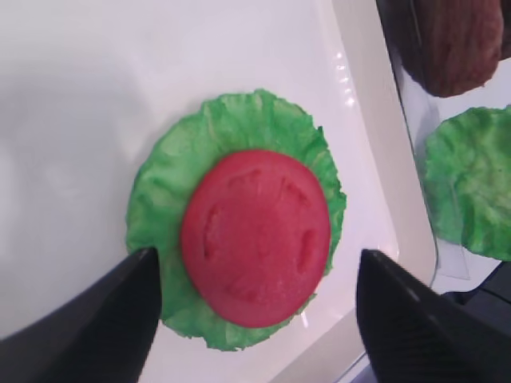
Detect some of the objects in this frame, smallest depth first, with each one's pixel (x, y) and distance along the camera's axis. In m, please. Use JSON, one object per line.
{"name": "white tray", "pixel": [88, 88], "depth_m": 0.168}
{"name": "red tomato slice", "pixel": [255, 231], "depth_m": 0.169}
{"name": "green lettuce leaf", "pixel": [226, 124], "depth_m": 0.178}
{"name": "green lettuce leaf", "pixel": [467, 176], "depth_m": 0.282}
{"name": "white tray", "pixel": [459, 270], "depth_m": 0.285}

